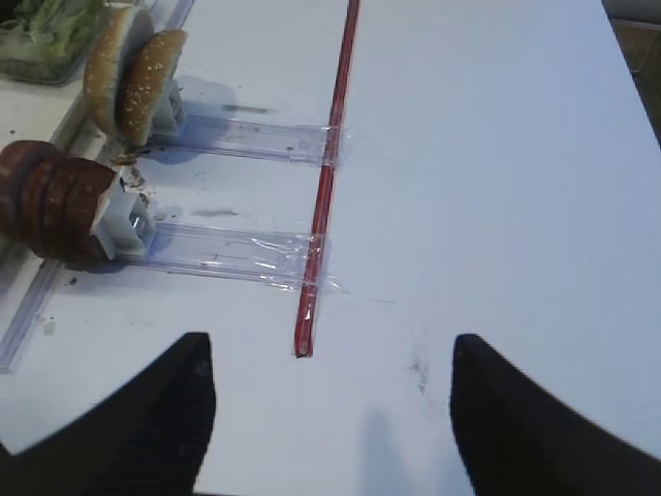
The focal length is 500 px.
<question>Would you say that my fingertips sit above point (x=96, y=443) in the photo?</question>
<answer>yes</answer>
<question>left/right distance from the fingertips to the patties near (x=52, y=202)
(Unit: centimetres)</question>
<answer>left 15.4</answer>
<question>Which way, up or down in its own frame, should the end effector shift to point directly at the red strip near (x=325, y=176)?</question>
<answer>down</answer>
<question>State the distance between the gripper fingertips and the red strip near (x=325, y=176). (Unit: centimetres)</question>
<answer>27.1</answer>
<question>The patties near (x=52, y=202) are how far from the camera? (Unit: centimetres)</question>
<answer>28.1</answer>
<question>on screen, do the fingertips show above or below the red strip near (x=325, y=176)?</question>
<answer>below</answer>
